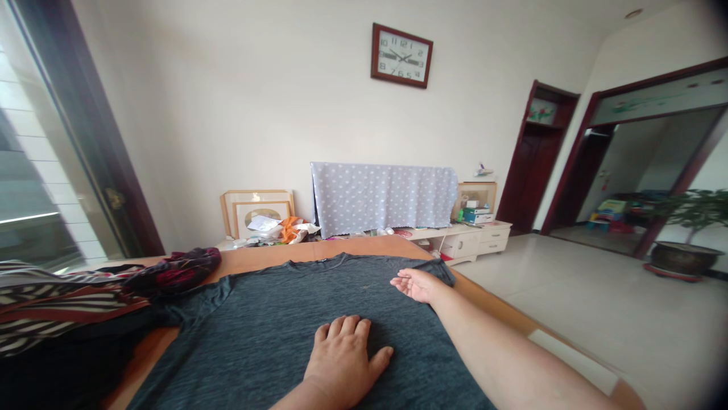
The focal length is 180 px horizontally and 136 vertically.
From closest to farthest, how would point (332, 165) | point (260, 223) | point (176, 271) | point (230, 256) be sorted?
1. point (176, 271)
2. point (230, 256)
3. point (332, 165)
4. point (260, 223)

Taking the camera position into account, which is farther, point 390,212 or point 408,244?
point 390,212

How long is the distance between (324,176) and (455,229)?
1434 millimetres

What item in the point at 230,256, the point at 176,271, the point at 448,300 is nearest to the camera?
the point at 448,300

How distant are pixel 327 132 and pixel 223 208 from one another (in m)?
1.245

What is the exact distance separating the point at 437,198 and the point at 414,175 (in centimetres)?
41.4

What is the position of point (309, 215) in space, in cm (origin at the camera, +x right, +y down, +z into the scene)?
(-48.2, 5.3, 153.8)

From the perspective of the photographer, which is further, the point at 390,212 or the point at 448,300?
the point at 390,212

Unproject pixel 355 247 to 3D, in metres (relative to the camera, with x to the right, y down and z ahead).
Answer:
(-0.045, 0.220, 0.801)

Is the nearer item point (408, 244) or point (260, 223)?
point (408, 244)

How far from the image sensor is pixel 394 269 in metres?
0.607

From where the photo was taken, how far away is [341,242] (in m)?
0.879

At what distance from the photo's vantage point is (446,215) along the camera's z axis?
1.864 metres

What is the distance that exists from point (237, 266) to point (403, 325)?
58.0 centimetres

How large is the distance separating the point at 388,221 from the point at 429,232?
42.6 centimetres

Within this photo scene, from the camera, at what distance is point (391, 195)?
1.507 metres

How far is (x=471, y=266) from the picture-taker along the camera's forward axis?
6.759 feet

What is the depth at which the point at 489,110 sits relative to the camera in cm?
187.8

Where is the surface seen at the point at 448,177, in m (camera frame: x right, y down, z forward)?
(0.772, -0.412, 1.697)

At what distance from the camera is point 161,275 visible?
0.511 meters

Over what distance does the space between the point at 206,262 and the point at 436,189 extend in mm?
1684

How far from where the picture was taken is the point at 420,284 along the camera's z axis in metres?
0.423

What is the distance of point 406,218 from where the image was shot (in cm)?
166.5
